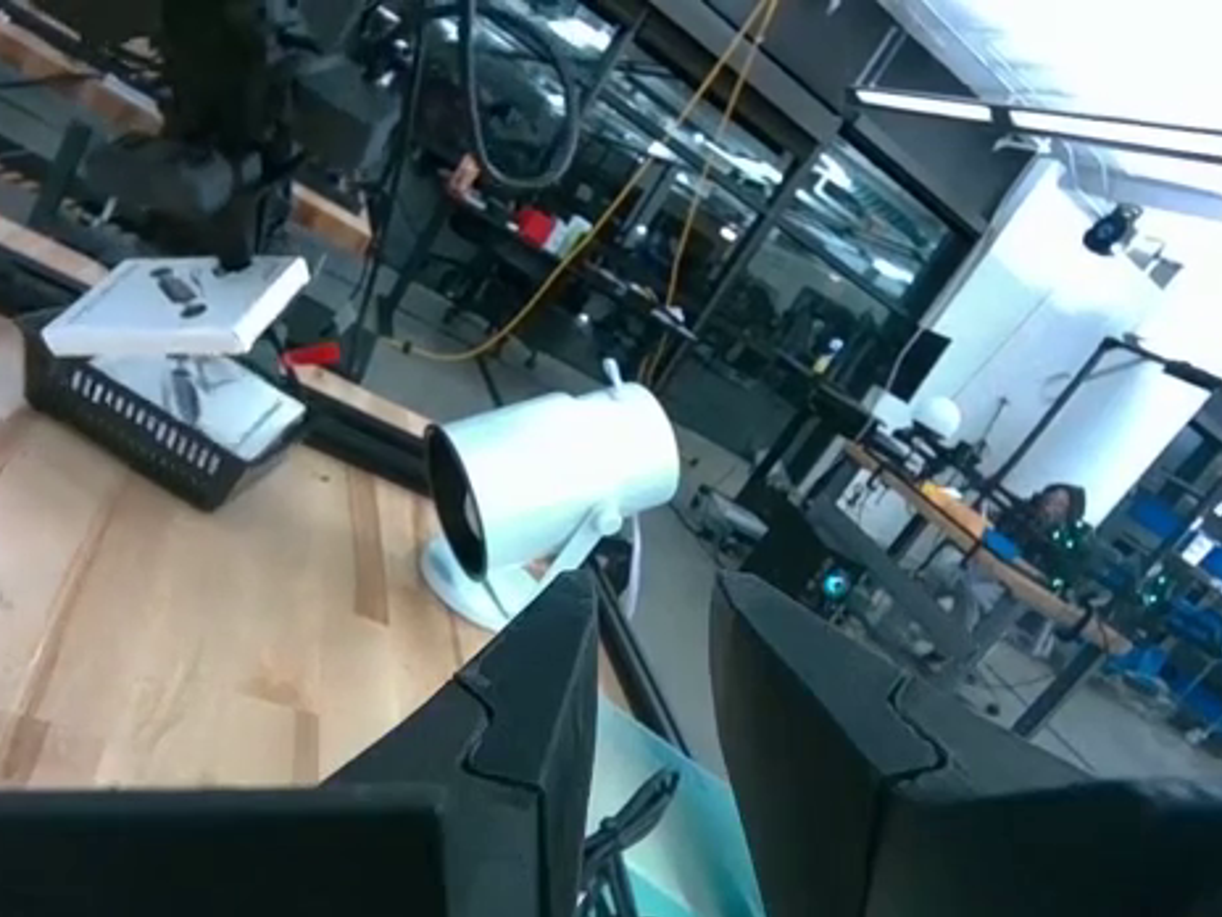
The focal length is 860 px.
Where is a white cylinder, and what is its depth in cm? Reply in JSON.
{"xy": [543, 462], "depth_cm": 54.4}
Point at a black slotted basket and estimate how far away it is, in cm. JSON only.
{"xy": [75, 393], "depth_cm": 47.0}
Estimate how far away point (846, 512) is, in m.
3.633
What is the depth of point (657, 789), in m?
0.423
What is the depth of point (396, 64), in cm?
44.4
